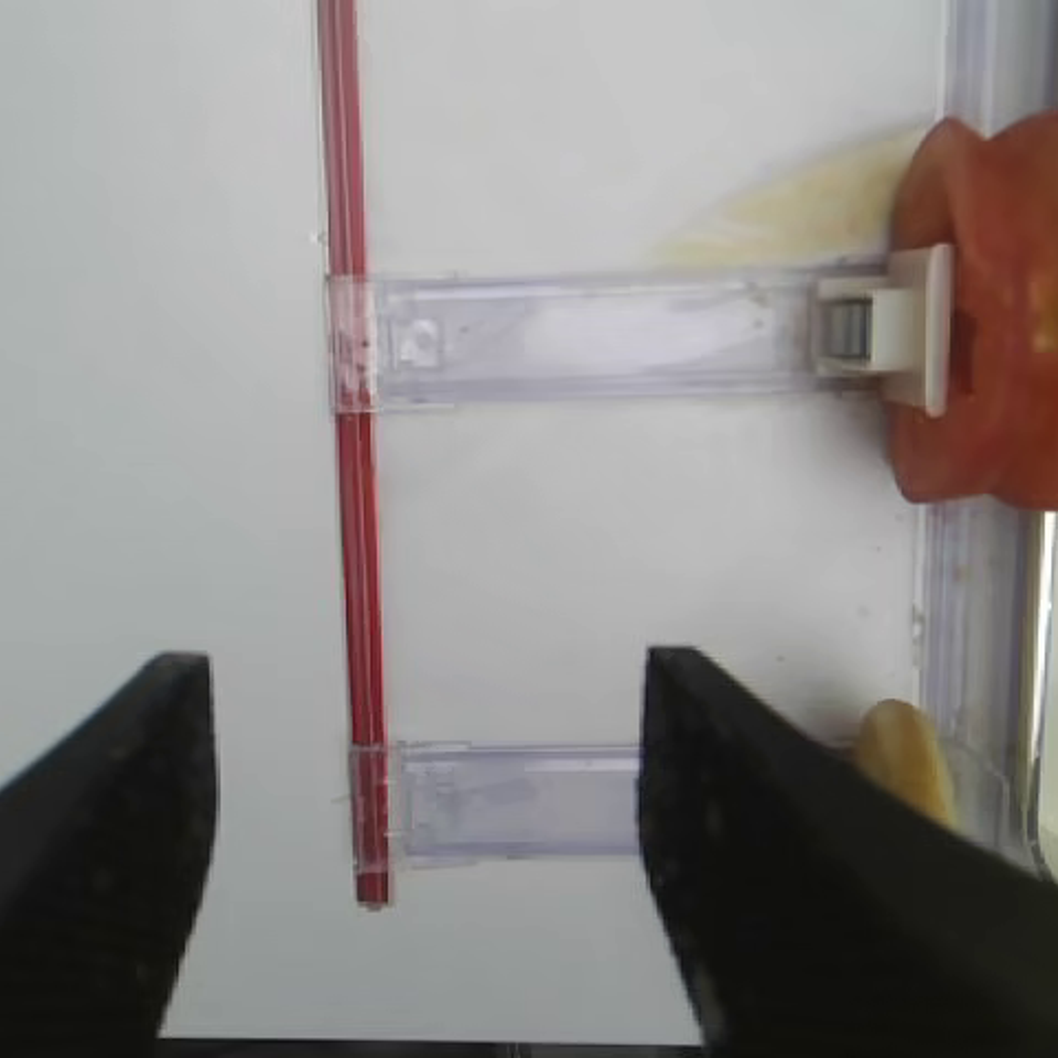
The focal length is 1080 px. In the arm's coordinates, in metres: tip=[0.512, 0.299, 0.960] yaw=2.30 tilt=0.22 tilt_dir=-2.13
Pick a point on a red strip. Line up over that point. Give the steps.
Red strip: pixel (366, 673)
Going straight down, the gripper lands at: (461, 468)
Offset right in the picture ≈ -0.029 m
Offset up in the picture ≈ -0.063 m
Picture right, in the arm's axes = (cos(yaw), sin(yaw)) = (cos(2.30), sin(2.30)) = (-0.666, 0.746)
Picture up, in the arm's axes = (-sin(yaw), cos(yaw)) = (-0.746, -0.666)
Move = offset right × picture right + offset up × picture up = -0.029 × (-0.666, 0.746) + (-0.063) × (-0.746, -0.666) = (0.066, 0.020) m
Target = tip + move = (0.512, 0.299) + (0.066, 0.020) = (0.578, 0.319) m
Distance to move = √(0.066² + 0.020²) = 0.069 m
Lined up before the move (within 0.02 m)? 0.069 ≥ 0.02, so no
